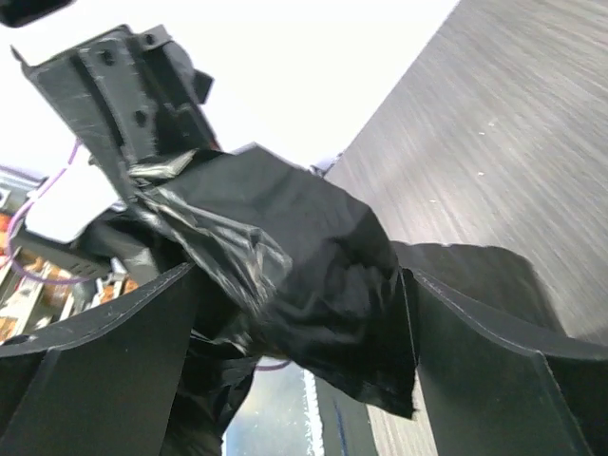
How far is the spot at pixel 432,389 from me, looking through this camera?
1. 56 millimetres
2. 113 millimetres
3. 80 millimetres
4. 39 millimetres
2

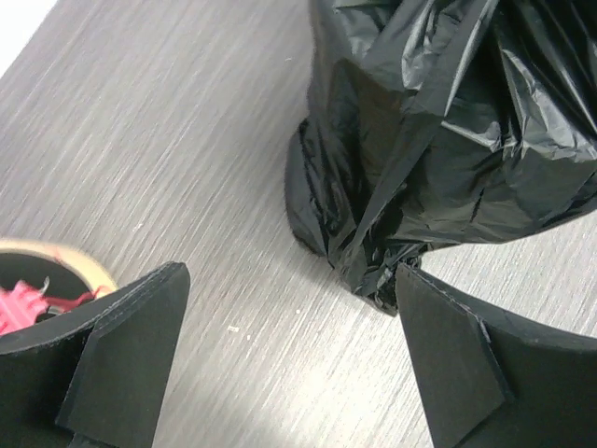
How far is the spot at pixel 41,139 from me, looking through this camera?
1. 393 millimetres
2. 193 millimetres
1

